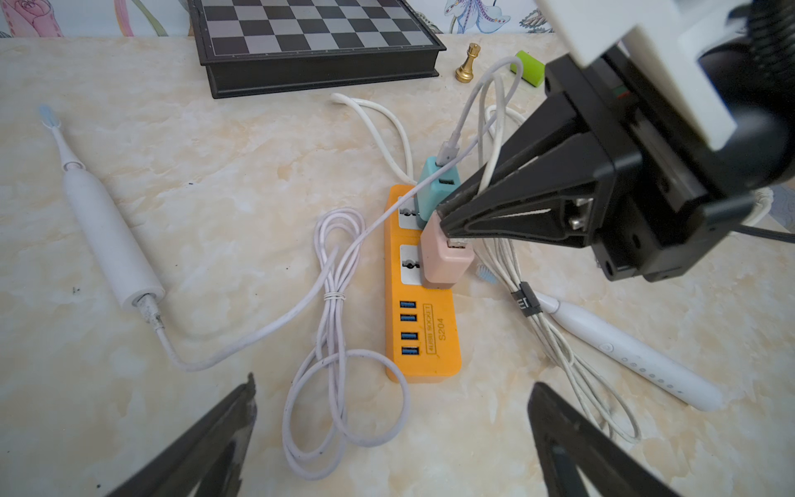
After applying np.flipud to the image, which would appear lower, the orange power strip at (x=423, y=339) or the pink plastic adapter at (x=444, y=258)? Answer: the pink plastic adapter
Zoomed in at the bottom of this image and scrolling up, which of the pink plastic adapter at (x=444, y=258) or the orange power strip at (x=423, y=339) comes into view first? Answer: the orange power strip
